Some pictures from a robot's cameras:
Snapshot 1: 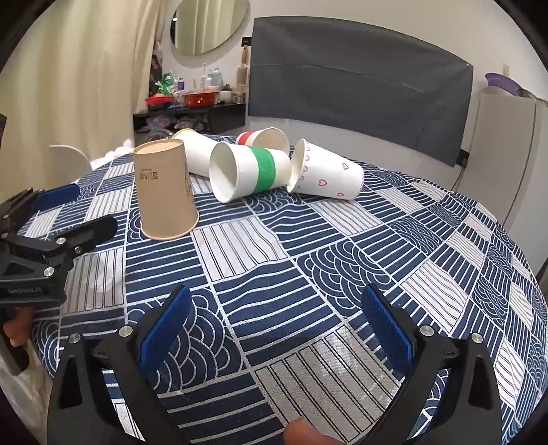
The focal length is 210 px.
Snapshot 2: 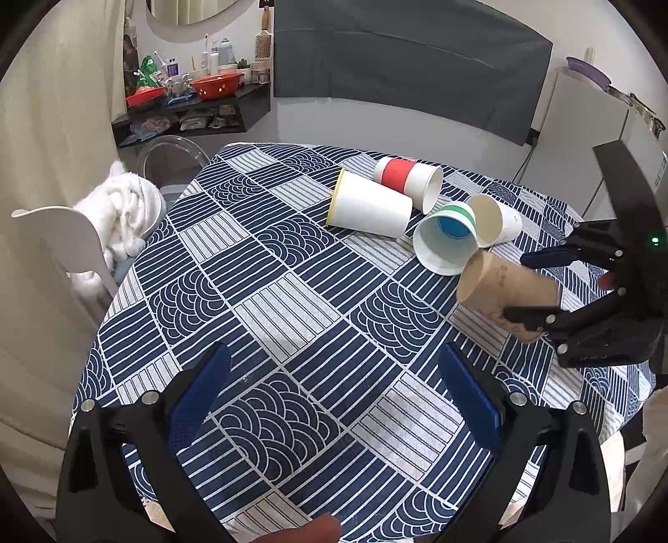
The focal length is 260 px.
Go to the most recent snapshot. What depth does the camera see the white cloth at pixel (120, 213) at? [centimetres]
About 54.5 centimeters.

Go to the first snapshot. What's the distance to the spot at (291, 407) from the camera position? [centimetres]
About 8.4 centimeters.

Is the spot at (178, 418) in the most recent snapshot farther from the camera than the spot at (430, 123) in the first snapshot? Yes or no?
No.

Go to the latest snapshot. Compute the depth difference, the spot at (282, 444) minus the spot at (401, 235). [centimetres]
About -13.5 centimeters.

